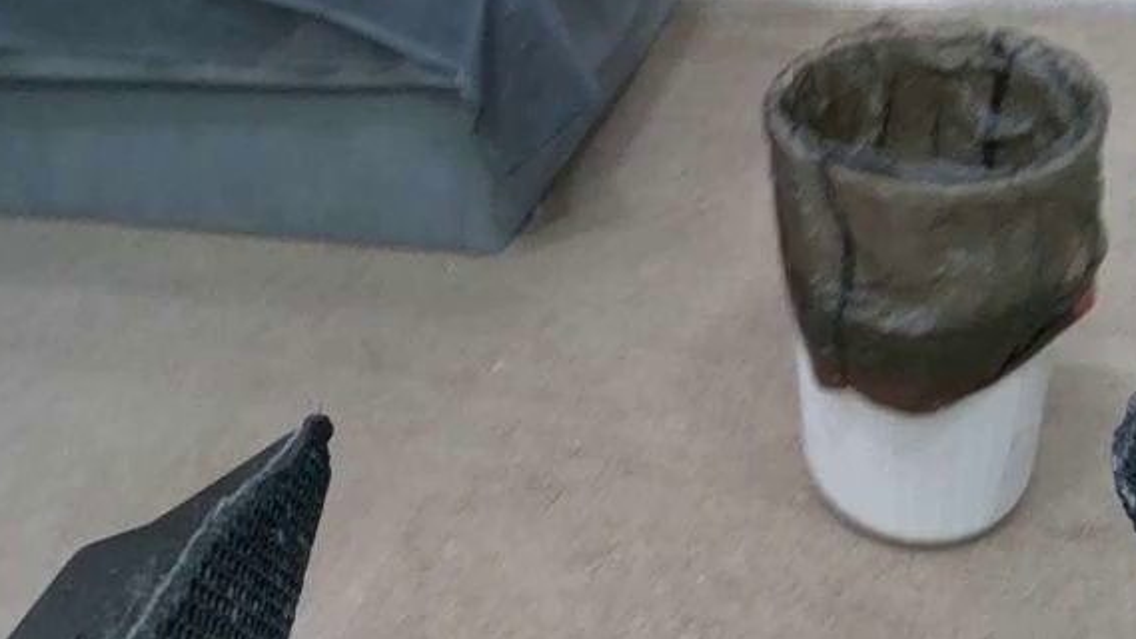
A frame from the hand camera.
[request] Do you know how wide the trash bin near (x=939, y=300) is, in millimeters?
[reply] 222 mm.
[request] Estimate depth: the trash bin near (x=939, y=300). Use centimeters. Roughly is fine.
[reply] 69 cm.
